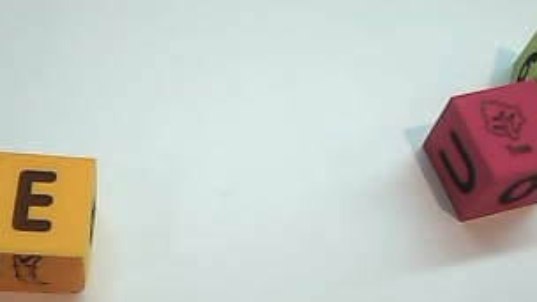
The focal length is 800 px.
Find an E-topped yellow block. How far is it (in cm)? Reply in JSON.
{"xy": [32, 228], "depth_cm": 35.8}
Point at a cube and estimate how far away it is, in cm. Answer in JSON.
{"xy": [500, 149], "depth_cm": 40.8}
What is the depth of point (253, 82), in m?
0.476
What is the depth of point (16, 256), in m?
0.355
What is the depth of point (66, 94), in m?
0.457
